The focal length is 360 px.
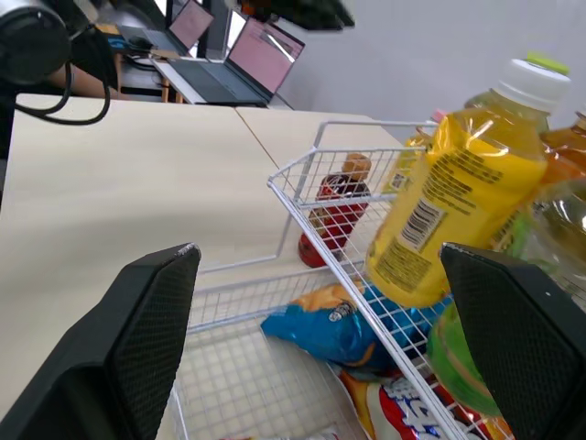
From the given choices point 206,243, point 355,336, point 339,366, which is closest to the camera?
point 355,336

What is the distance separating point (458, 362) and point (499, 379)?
0.435 feet

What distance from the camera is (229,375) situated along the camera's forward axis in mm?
316

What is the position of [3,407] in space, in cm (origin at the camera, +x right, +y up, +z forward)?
(-21.2, -13.4, 25.6)

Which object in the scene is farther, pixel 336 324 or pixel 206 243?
pixel 206 243

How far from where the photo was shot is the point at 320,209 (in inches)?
15.92

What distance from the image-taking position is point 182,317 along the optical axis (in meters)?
0.088

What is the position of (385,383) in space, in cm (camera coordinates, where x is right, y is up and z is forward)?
(7.4, -13.3, 29.2)

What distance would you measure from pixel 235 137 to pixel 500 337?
0.645 metres

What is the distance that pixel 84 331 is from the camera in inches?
2.43

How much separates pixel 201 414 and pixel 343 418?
4.81 inches

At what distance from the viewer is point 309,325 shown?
11.87 inches

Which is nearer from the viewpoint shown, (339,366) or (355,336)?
(355,336)

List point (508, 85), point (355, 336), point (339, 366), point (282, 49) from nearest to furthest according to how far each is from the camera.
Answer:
point (508, 85) → point (355, 336) → point (339, 366) → point (282, 49)

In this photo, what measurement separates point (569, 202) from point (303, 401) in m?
0.261

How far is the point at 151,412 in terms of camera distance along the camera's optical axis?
6.9cm

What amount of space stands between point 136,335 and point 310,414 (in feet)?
0.946

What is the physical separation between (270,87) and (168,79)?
33.0cm

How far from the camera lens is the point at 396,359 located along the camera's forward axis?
0.173 m

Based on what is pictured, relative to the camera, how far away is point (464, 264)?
0.091m

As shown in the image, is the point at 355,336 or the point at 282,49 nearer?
the point at 355,336

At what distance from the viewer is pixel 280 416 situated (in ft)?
0.985

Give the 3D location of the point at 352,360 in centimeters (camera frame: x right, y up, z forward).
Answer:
(4.5, -11.1, 28.3)
